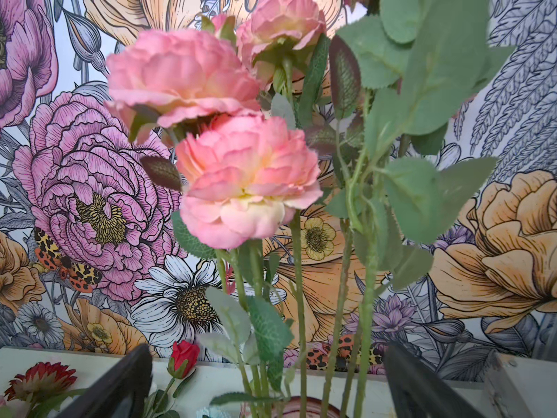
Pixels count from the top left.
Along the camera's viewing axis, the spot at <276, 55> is 207 millimetres out.
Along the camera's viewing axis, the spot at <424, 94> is 97 millimetres out.
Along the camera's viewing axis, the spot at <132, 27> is 309 millimetres out.
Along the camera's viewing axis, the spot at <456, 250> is 344 millimetres out.
